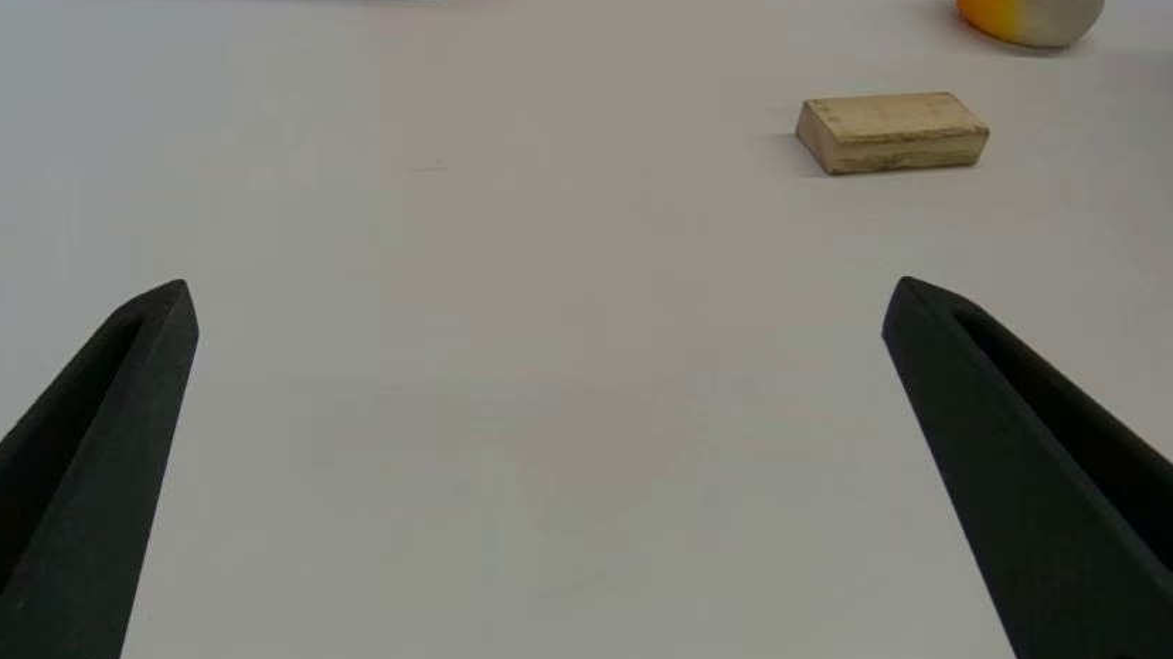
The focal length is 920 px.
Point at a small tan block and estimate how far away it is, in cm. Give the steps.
Position in the image: (907, 129)
Opposite edges: (799, 138), (986, 127)
Size in the image = √((986 − 799)² + (138 − 127)²) = 187 px
Physical size ≈ 6.7 cm
Depth = focal length × physical size ÷ size in the image = 920 × 6.7 ÷ 187 = 33.0 cm
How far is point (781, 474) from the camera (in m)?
0.232
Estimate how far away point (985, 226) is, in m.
0.316
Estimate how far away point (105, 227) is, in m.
0.303
